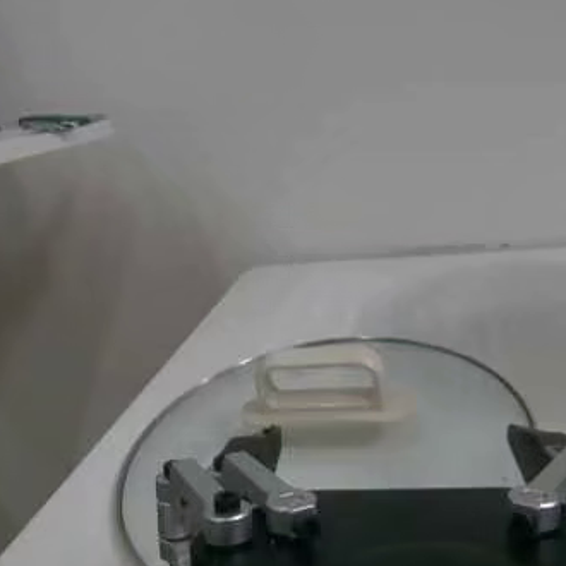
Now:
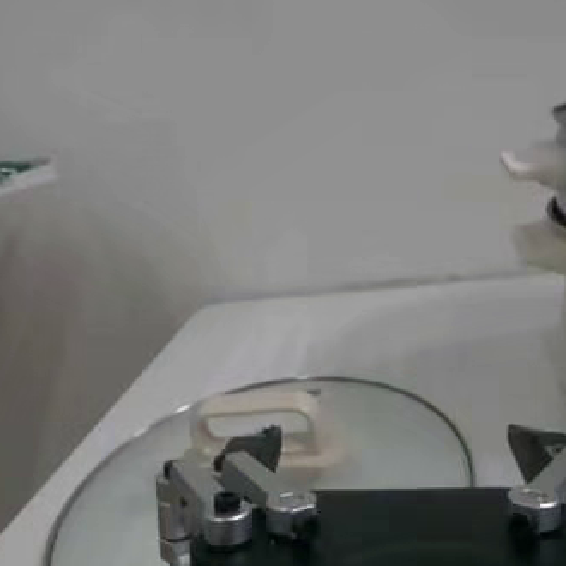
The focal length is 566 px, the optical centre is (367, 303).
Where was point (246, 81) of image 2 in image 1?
[302, 38]
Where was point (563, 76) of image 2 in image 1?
out of view
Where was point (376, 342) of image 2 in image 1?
[428, 305]
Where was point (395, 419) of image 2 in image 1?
[452, 380]
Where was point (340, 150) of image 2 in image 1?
[395, 111]
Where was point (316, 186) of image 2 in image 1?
[369, 147]
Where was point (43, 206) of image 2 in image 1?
[99, 163]
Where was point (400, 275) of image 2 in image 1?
[450, 240]
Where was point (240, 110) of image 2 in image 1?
[296, 68]
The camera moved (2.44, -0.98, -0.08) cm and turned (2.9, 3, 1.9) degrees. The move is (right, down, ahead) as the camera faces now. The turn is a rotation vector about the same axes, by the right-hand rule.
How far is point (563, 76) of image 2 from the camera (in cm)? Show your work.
Same point in image 1: out of view, so can't triangulate
Depth ≈ 63.5 cm
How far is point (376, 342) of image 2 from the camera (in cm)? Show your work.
Same point in image 1: (428, 305)
Lens distortion: small
With the camera's turn undone = (428, 305) rotated by (-2.9, -3, -1.9) degrees = (399, 332)
Disparity in x = 399 - 376 = 23 px
Pixels from centre = 399 - 367 = 32 px
Depth = (focal length * move right - pixels from centre * move ahead) / disparity = (566 * 2.44 - 32 * (-0.08)) / 23 = (1381.04 - (-2.56)) / 23 = 1383.6 / 23 = 60.2 cm
